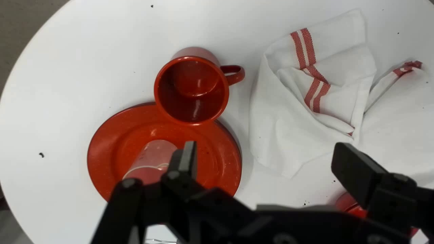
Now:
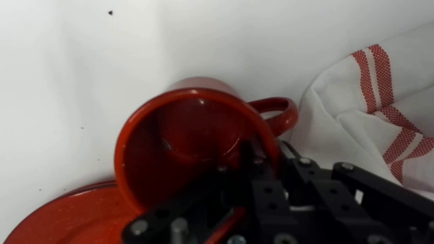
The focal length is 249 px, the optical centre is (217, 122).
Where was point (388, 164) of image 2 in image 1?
[310, 100]
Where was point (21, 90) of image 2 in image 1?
[100, 49]
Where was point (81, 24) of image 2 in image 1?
[134, 11]
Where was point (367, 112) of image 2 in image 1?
[300, 68]
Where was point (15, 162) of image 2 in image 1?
[95, 91]
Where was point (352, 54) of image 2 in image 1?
[290, 33]
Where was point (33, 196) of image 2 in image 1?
[105, 111]
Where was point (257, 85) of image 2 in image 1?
[235, 50]
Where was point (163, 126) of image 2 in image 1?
[180, 73]
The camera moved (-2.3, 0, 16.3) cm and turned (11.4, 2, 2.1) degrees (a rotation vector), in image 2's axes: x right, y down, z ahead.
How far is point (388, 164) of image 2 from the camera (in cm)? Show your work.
In image 1: (310, 100)
Lens distortion: small
Without the rotation = (310, 100) rotated by (-11.4, -2, -2.1) degrees = (300, 146)
Disparity in x = 300 - 388 = -88 px
Pixels from centre = 300 - 217 = 83 px
Depth = (focal length * move right - pixels from centre * move ahead) / disparity = (249 * (-2.3) - 83 * 16.3) / (-88) = (-572.7 - 1352.9) / (-88) = -1925.6 / (-88) = 21.9 cm
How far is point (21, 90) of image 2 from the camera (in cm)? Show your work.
In image 1: (100, 49)
Lens distortion: small
Without the rotation = (100, 49) rotated by (-11.4, -2, -2.1) degrees = (92, 104)
Disparity in x = 92 - 21 = 71 px
Pixels from centre = 92 - 217 = -125 px
Depth = (focal length * move right - pixels from centre * move ahead) / disparity = (249 * (-2.3) - (-125) * 16.3) / 71 = (-572.7 - (-2037.5)) / 71 = 1464.8 / 71 = 20.6 cm
